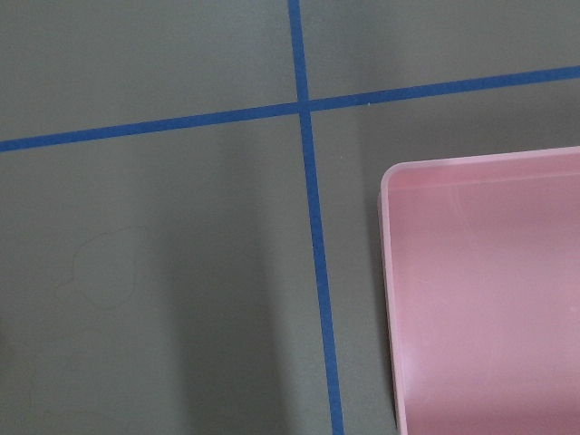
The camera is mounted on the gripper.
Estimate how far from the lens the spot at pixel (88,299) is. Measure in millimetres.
388 mm
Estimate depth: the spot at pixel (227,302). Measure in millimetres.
377 mm
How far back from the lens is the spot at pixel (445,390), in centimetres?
35.8 cm
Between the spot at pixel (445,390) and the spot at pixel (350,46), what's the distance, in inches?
12.2 in
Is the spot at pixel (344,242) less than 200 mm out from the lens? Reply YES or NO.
NO
